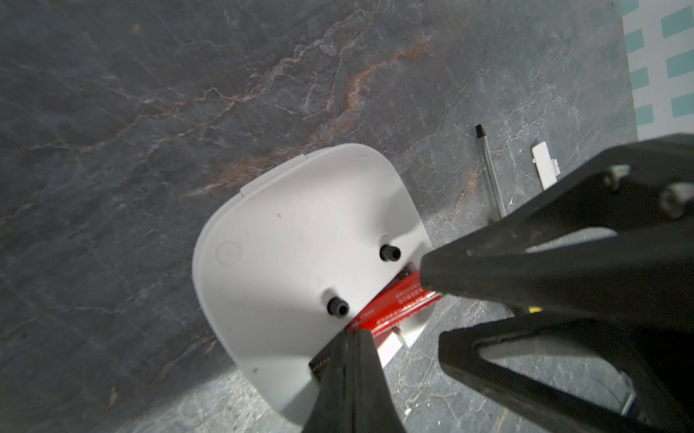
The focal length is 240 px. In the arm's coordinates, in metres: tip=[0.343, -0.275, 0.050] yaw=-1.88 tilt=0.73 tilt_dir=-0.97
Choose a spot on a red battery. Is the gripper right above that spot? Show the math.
Red battery: pixel (406, 298)
Going straight down, the gripper lands at: (316, 318)
Error right in the picture ≈ 0.025 m
Error up in the picture ≈ 0.015 m
Picture right, in the arm's axes = (cos(yaw), sin(yaw)) = (cos(-1.88), sin(-1.88)) = (-0.304, -0.953)
Picture up, in the arm's axes = (-sin(yaw), cos(yaw)) = (0.953, -0.304)
Move = error right × picture right + error up × picture up = 0.025 × (-0.304, -0.953) + 0.015 × (0.953, -0.304) = (0.007, -0.028) m
New position = tip + move = (0.343, -0.275) + (0.007, -0.028) = (0.350, -0.303) m
Length of the move = √(0.007² + (-0.028)²) = 0.029 m
Lined up (within 0.02 m)? 0.029 ≥ 0.02, so no
